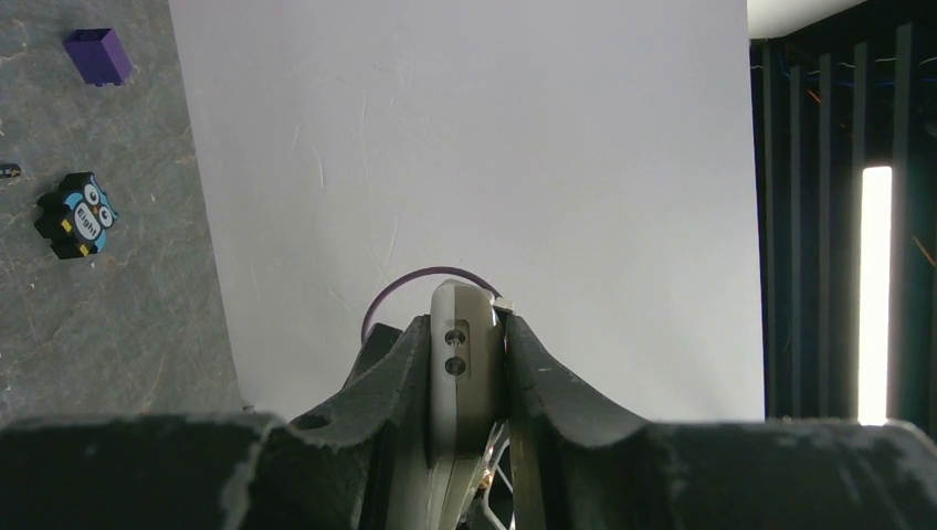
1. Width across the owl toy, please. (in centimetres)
6.3 centimetres.
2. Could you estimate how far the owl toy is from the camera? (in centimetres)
38.5 centimetres.
